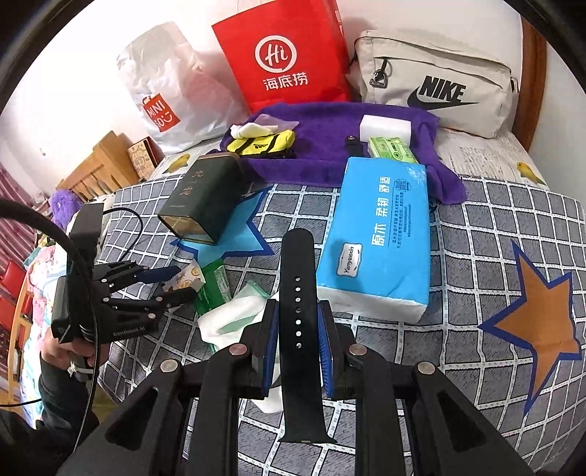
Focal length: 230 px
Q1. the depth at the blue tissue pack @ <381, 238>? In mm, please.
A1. The camera is 164mm from the blue tissue pack @ <381, 238>.

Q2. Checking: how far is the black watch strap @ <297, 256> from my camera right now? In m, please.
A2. Its depth is about 0.134m.

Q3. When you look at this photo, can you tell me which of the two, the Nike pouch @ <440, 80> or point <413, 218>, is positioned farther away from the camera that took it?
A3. The Nike pouch @ <440, 80>, by depth.

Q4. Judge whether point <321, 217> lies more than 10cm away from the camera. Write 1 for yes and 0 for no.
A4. 1

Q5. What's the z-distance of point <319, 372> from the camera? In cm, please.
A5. Somewhere near 9.6cm.

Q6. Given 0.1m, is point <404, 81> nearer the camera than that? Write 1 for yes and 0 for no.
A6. 0

